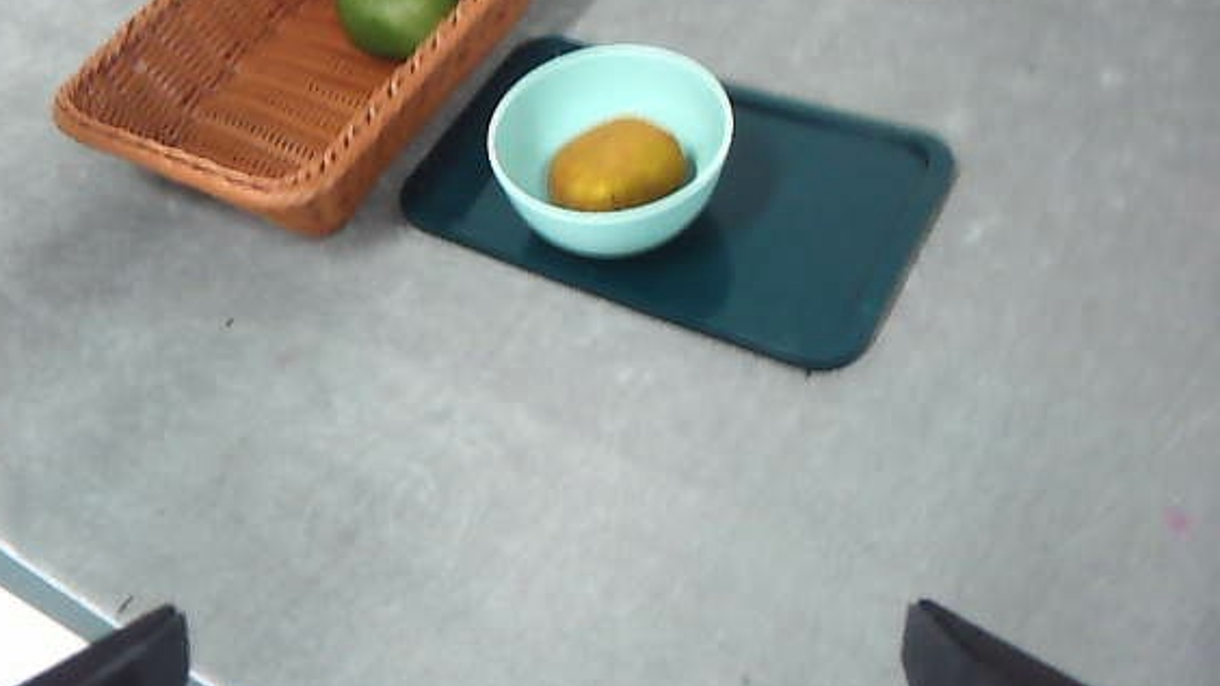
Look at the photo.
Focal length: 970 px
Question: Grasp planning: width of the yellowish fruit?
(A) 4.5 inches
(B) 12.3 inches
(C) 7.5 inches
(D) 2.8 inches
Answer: D

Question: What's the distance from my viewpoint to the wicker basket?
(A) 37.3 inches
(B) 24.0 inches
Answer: B

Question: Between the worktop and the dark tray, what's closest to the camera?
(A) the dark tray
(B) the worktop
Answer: B

